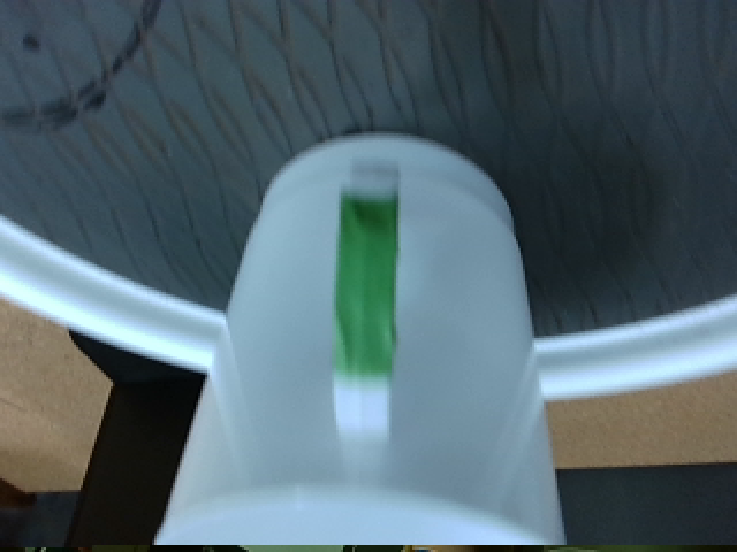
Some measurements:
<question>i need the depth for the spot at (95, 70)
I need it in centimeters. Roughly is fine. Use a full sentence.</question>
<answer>From where the picture was taken, the spot at (95, 70) is about 15 cm away.</answer>
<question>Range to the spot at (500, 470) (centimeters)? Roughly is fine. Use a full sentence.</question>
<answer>The spot at (500, 470) is at a depth of 11 cm.</answer>
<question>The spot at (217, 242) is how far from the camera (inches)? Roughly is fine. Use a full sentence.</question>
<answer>The camera is separated from the spot at (217, 242) by 7 in.</answer>
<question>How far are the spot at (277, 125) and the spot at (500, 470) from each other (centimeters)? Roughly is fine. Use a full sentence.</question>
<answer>A straight line from the spot at (277, 125) to the spot at (500, 470) would be 9 cm long.</answer>
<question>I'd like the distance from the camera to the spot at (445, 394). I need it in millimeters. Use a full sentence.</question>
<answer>From where the picture was taken, the spot at (445, 394) is about 112 mm away.</answer>
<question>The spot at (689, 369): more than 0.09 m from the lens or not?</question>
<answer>yes</answer>
